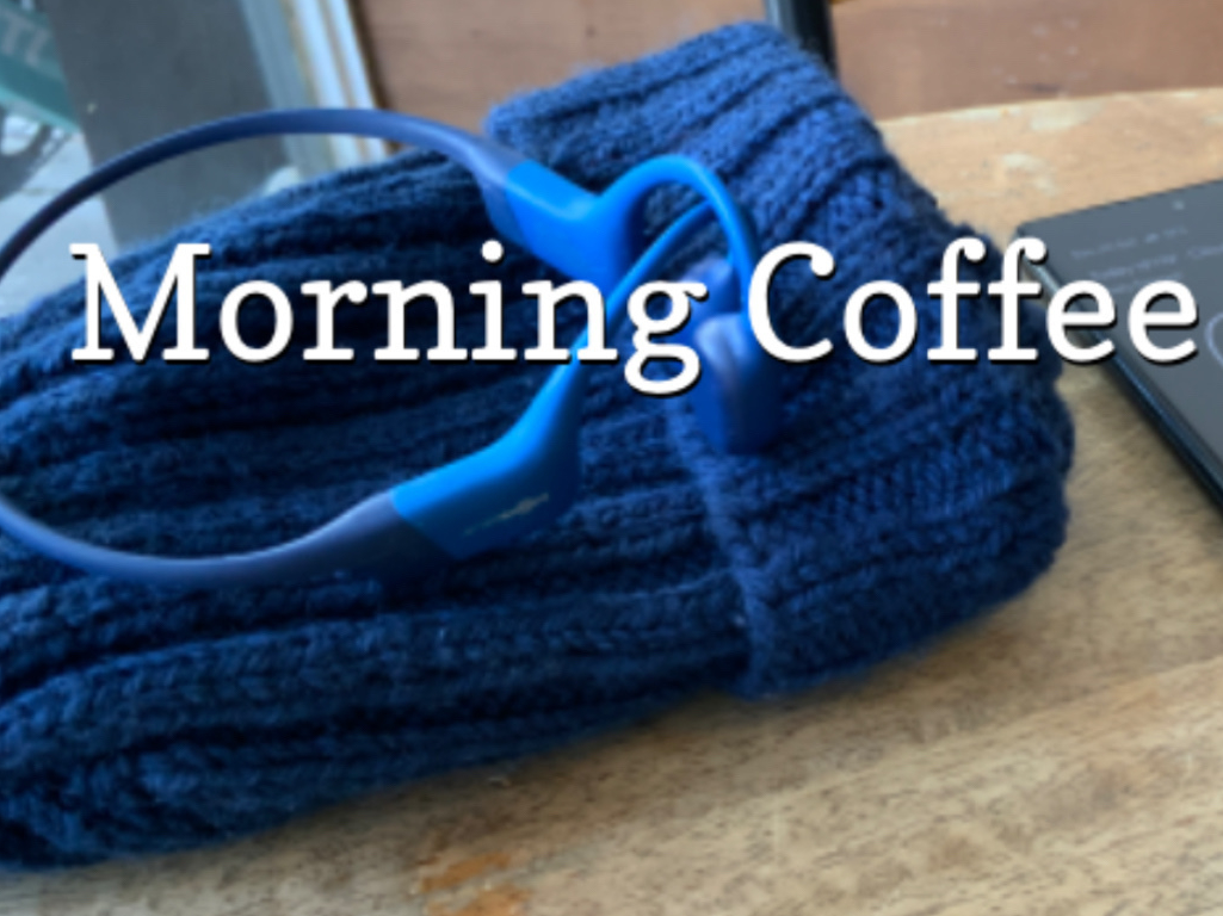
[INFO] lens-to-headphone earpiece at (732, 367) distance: 32.1 centimeters
